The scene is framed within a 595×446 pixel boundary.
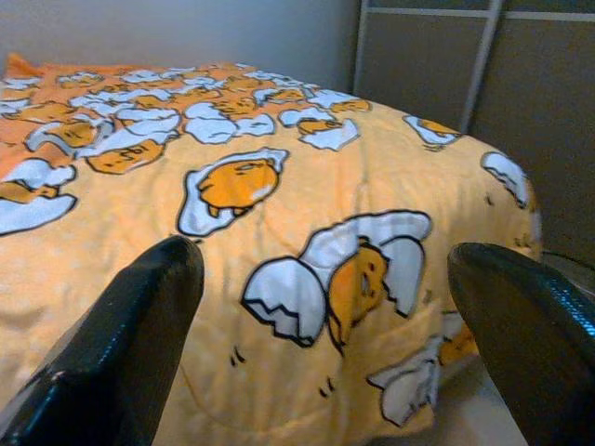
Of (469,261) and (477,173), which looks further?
(477,173)

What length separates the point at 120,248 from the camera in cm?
40.2

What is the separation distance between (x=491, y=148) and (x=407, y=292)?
1.244ft

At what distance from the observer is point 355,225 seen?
0.50 meters

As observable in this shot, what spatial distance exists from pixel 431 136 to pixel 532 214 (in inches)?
9.35

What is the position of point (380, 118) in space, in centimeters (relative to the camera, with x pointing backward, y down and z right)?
(-82.1, -22.2, 18.3)

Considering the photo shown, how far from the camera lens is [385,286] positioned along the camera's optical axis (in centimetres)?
51.4

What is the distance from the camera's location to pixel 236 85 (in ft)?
3.57

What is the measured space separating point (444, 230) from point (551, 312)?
53.6 centimetres

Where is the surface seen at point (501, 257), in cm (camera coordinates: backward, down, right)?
(-8.4, 0.8, 4.6)

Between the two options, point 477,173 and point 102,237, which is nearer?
point 102,237

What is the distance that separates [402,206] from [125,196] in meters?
0.38

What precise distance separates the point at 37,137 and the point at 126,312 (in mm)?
792

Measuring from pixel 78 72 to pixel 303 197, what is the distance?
43.27 inches

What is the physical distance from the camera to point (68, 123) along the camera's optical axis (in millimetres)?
766

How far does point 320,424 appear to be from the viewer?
18.61 inches

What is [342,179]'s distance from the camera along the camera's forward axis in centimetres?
56.8

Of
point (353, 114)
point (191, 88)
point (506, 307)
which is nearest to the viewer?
point (506, 307)

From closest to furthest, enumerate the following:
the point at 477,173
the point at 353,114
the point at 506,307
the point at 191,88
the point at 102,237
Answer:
the point at 506,307
the point at 102,237
the point at 477,173
the point at 353,114
the point at 191,88

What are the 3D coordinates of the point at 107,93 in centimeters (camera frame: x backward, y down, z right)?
(-101.0, -34.1, -50.9)

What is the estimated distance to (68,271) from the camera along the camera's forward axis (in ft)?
1.22

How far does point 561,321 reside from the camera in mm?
64

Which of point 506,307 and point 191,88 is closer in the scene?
point 506,307
